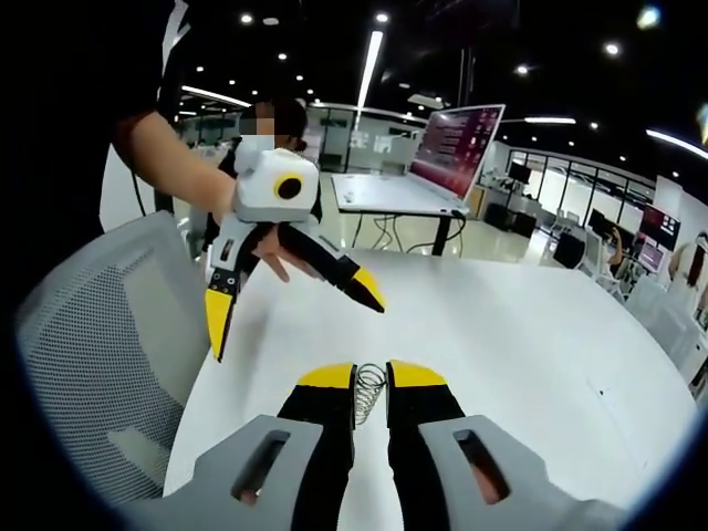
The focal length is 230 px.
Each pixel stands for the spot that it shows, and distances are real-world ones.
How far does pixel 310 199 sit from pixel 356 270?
84 millimetres

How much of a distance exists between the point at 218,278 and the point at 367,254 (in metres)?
0.414

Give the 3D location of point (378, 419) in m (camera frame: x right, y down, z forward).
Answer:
(0.015, 0.161, 0.197)

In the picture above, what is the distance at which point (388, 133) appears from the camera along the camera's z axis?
16.376ft

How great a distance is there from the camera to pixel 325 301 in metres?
0.368

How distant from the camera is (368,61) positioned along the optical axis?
290.0cm

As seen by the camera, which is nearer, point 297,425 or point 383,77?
point 297,425

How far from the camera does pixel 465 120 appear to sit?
448 millimetres

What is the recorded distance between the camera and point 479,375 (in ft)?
0.841

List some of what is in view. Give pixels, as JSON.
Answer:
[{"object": "grey mesh chair", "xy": [101, 333]}]

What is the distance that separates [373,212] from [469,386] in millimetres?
316

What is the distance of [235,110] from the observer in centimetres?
419.3

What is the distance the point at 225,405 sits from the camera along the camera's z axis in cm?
17.4

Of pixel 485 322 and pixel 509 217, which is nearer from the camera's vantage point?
pixel 485 322

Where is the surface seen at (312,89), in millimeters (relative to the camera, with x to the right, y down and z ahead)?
(-1188, -3995, 4316)

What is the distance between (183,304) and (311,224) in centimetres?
19.2

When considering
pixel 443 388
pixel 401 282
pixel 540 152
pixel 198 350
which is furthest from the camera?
pixel 540 152

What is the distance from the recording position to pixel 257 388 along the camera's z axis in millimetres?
205
